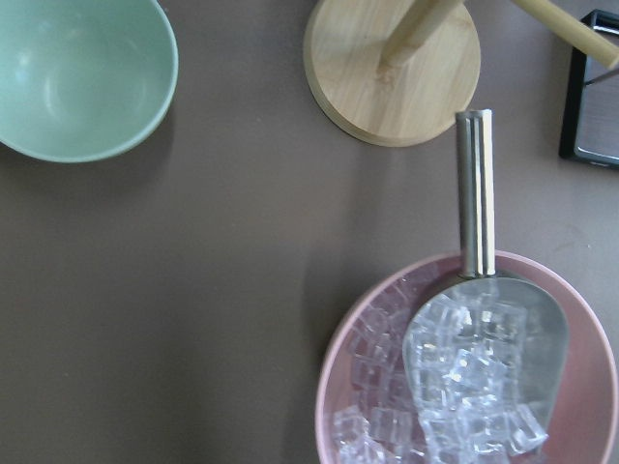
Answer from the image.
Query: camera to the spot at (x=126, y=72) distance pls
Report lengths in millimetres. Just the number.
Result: 339
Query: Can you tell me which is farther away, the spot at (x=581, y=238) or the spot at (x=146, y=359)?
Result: spot at (x=581, y=238)
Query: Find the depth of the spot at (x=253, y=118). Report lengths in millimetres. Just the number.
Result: 358
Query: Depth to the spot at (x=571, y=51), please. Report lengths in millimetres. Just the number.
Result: 402
